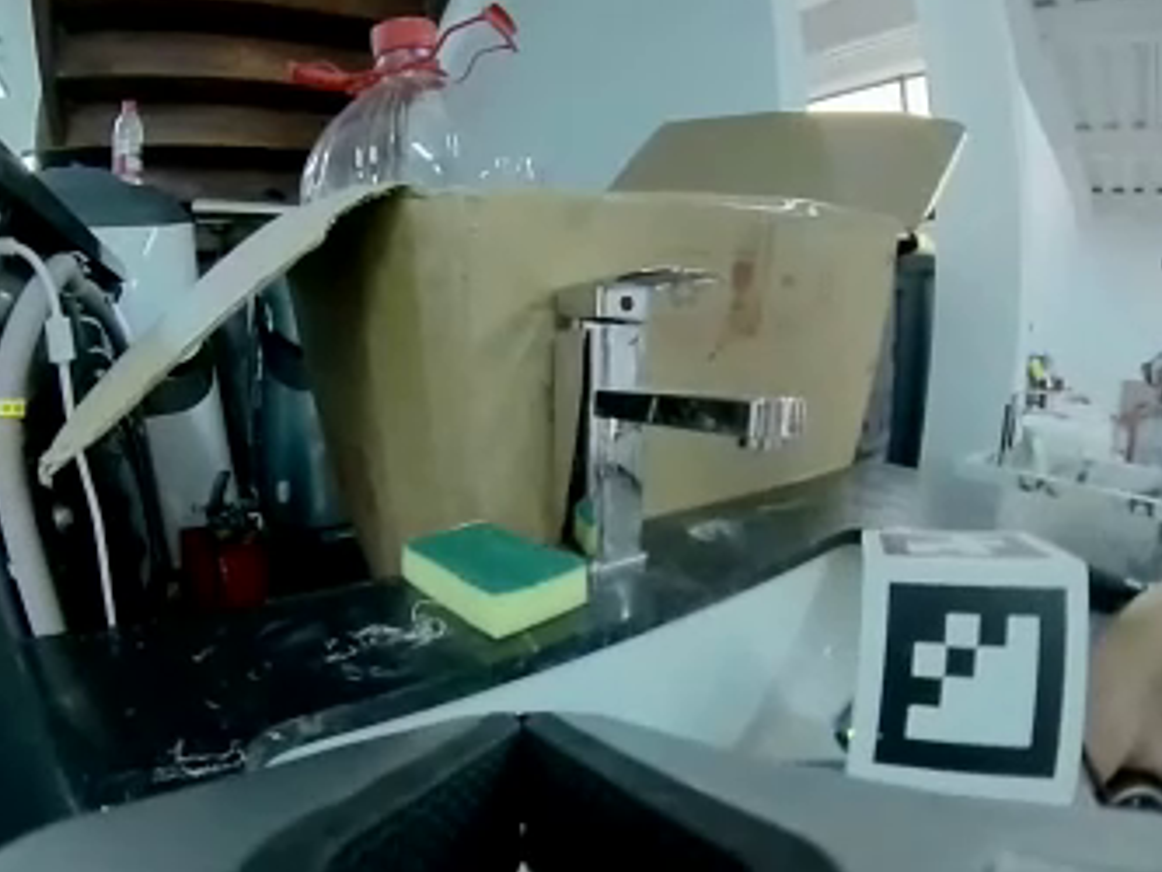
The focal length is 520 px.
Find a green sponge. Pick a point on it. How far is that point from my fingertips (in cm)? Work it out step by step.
Where the fingertips would meet: pixel (542, 683), depth ~ 11.0 cm
Green sponge: pixel (493, 573), depth ~ 25.8 cm
Ahead = object depth - fingertip depth = 25.8 - 11.0 = 14.8 cm
Right of the fingertips ~ -1.4 cm
Down from the fingertips ~ 1.3 cm
Straight-line distance = sqrt(ahead**2 + right**2 + down**2) = sqrt(14.8**2 + (-1.4)**2 + 1.3**2) = 14.9 cm
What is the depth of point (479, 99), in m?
1.421
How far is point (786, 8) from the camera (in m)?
0.694
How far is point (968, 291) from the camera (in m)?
1.078
